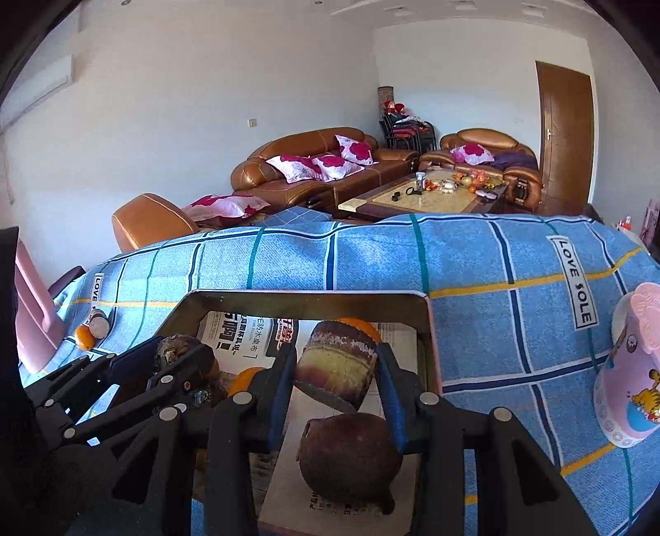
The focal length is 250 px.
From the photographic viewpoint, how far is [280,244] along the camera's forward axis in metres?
0.236

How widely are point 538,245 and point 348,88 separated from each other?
12.669 feet

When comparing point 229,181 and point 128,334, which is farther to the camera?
point 229,181

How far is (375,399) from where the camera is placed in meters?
0.152

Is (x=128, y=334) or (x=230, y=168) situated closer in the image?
(x=128, y=334)

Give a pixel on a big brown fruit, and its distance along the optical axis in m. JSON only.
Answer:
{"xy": [351, 458], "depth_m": 0.085}

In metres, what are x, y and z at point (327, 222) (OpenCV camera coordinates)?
(-0.006, -0.065, 0.267)

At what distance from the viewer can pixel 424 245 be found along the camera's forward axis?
0.204 metres

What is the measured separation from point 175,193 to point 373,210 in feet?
5.850

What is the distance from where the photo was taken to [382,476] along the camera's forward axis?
8.2 cm

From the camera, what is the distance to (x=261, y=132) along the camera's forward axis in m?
2.264

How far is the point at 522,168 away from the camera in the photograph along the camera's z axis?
2.023 m

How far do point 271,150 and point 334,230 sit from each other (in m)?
2.414

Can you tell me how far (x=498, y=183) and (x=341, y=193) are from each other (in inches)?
51.05

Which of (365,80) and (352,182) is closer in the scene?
(352,182)

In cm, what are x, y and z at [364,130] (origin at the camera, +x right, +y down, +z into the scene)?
(47.7, -232.9, 331.4)

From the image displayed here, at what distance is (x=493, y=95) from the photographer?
2.306 meters

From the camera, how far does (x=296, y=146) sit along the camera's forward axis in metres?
2.349
